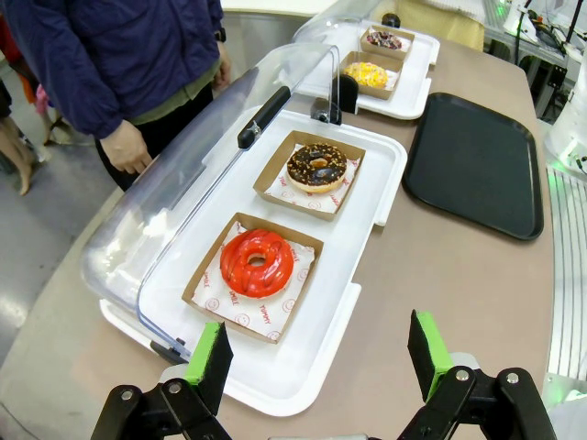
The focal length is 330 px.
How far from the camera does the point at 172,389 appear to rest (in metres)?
0.09

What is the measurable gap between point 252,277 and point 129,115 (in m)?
0.42

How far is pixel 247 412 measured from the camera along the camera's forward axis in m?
0.34

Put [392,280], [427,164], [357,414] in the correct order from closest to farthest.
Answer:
[357,414]
[392,280]
[427,164]

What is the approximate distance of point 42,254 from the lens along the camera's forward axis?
1563mm

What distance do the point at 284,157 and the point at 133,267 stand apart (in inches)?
12.41

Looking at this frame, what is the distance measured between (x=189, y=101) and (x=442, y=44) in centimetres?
76.7

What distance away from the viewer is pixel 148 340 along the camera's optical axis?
0.37 m

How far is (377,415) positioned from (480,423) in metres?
0.29

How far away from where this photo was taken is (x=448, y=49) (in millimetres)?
815

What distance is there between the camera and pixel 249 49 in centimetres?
128.5

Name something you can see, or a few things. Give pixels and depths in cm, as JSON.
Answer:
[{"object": "wrists", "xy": [468, 401], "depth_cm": 8.3}]

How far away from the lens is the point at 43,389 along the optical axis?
1.09 meters

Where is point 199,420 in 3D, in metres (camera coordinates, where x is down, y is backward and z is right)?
(0.050, -0.078, -0.027)

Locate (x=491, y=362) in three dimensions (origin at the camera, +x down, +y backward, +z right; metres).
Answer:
(0.162, -0.358, 0.247)

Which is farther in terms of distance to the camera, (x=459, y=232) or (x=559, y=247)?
(x=559, y=247)

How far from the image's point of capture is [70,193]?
5.953ft

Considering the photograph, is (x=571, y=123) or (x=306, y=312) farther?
(x=571, y=123)
